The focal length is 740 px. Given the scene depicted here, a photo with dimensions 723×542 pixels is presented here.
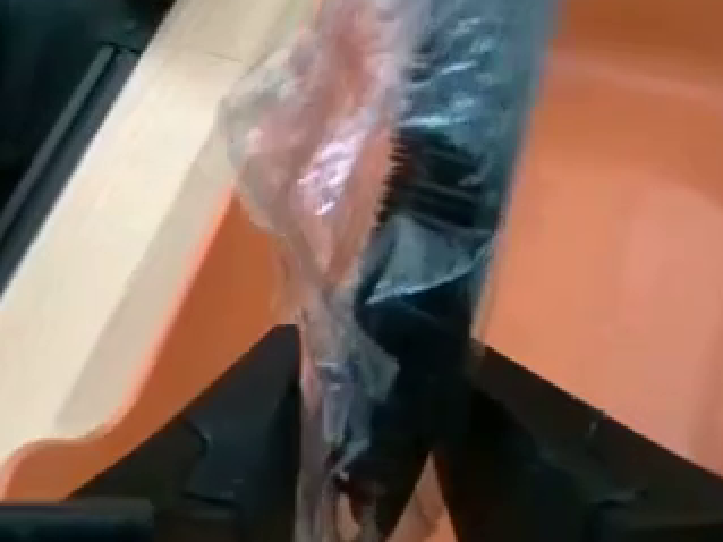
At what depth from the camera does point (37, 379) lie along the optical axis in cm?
23.1

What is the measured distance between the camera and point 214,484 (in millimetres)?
62

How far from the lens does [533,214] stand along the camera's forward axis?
0.22 meters

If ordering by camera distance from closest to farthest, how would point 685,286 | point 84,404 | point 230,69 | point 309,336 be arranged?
point 309,336 < point 685,286 < point 84,404 < point 230,69

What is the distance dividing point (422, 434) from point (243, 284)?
0.11 m

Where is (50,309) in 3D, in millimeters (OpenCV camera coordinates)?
(-105, 13, 239)

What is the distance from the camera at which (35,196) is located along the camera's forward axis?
0.26 m

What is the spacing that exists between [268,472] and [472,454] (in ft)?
0.09

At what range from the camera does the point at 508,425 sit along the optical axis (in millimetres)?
76

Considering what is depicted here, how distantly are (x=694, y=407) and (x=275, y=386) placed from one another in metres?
0.14

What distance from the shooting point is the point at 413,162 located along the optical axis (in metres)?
0.08

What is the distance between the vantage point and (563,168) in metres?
0.22

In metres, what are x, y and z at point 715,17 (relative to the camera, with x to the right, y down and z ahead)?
(0.092, -0.067, 0.198)

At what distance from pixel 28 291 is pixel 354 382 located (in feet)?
0.65

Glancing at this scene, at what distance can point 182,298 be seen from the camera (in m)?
0.17

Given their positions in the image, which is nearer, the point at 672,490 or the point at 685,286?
the point at 672,490

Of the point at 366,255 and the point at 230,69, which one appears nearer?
the point at 366,255

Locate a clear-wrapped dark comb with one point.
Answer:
(434, 202)
